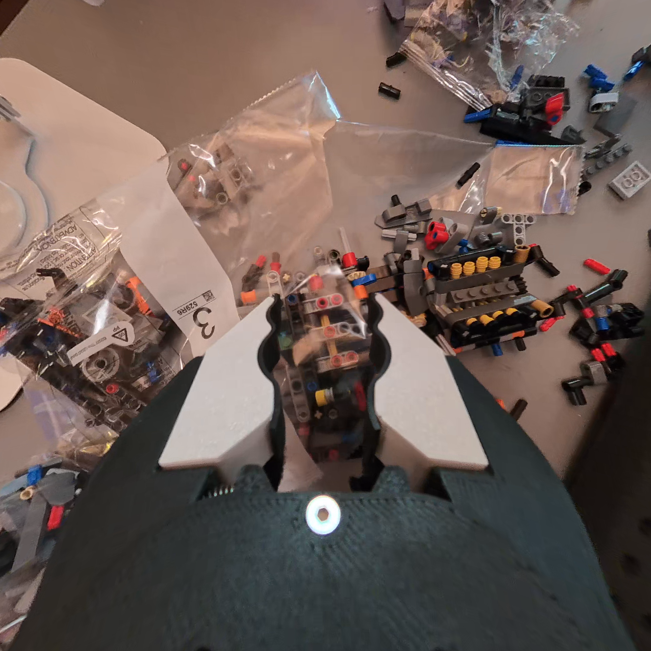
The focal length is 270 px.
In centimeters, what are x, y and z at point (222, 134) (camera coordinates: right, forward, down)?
(-6.6, 17.4, -12.2)

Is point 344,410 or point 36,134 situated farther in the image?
point 36,134

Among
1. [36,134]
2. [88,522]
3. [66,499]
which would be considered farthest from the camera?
[36,134]

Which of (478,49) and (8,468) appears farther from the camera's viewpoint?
(478,49)

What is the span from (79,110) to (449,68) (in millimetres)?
274

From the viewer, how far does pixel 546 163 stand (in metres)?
0.19

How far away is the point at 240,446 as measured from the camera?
65 millimetres

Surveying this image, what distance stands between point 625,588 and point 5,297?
15.07 inches

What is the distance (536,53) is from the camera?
205mm

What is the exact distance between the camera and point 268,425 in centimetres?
7.0

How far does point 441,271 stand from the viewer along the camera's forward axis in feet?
0.51

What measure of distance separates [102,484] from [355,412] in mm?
107

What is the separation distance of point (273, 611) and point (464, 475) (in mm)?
43

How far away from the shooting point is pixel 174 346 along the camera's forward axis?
0.542 feet

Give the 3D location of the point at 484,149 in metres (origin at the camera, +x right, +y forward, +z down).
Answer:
(0.115, 0.198, -0.128)

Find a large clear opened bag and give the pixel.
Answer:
[274,169]

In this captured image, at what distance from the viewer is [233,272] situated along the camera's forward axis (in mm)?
176

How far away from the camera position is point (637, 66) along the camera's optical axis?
198mm
